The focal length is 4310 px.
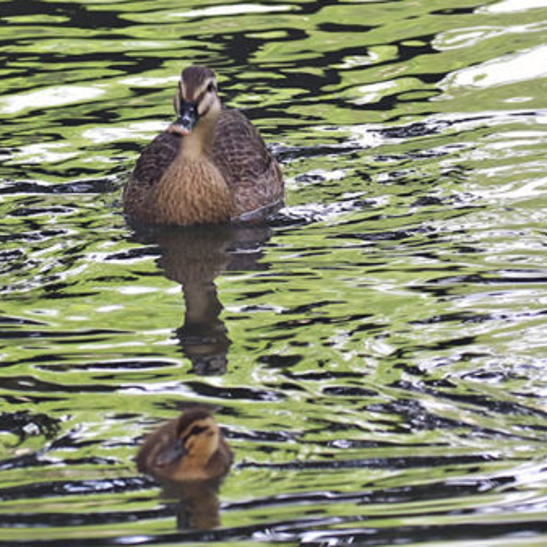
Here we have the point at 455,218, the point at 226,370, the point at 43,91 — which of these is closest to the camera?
the point at 226,370

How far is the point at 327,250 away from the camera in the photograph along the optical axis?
19282 millimetres

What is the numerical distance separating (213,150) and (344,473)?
7640 millimetres

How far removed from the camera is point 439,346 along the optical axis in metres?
16.3

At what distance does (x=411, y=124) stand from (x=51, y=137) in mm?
1894

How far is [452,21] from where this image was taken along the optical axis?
2620 centimetres

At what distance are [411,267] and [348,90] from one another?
558 centimetres

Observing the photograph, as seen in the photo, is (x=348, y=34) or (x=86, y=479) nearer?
(x=86, y=479)

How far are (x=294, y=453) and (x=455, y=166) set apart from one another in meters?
7.03

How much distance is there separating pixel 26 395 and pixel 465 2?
11.8m

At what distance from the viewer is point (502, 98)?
23.4 meters

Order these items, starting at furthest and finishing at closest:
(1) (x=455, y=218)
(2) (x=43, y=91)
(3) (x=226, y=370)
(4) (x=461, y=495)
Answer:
(2) (x=43, y=91) → (1) (x=455, y=218) → (3) (x=226, y=370) → (4) (x=461, y=495)

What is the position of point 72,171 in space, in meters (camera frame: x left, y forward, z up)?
(1.02, 21.78, 0.52)

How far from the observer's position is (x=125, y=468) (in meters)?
14.3

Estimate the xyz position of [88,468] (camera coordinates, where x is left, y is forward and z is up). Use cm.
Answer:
(61, 1424, -64)

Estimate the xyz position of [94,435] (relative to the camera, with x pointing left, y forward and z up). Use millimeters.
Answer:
(612, 14773, -557)

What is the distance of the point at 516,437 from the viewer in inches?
569

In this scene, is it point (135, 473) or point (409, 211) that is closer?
point (135, 473)

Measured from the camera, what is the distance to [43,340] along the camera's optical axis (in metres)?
16.8

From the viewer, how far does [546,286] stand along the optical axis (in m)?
17.7

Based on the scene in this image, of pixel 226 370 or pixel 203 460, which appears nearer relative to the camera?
pixel 203 460

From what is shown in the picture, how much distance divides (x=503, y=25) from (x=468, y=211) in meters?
6.17

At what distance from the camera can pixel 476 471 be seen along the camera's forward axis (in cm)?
1388
